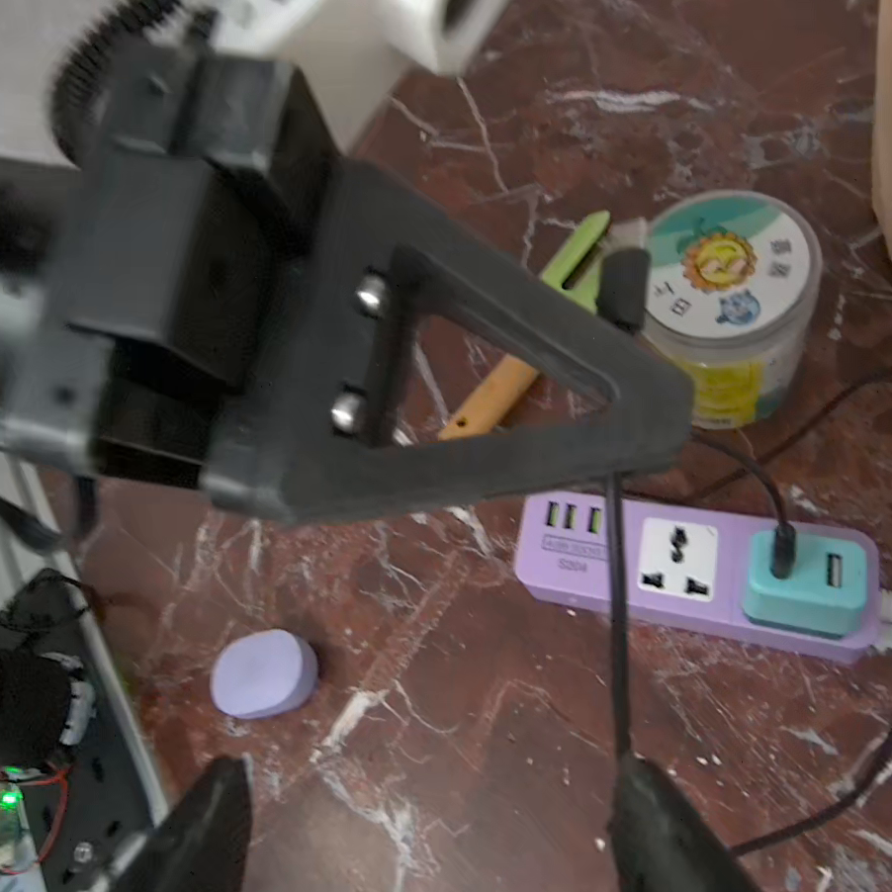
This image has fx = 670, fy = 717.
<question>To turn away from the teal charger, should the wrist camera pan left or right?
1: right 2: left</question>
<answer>2</answer>
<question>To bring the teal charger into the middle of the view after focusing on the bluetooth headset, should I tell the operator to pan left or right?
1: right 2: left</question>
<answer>1</answer>
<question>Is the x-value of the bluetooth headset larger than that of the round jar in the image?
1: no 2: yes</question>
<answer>1</answer>
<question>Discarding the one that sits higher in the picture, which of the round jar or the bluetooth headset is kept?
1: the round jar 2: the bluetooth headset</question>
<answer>2</answer>
